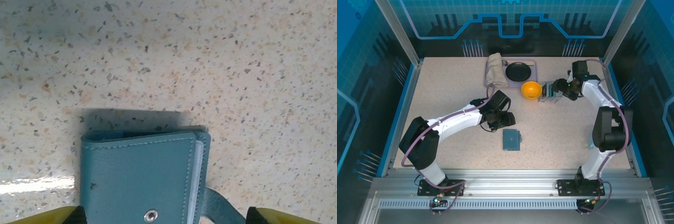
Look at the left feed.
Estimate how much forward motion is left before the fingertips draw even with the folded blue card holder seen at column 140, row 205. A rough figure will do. That'd be 5 centimeters.
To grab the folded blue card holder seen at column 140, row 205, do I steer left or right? The answer is left.
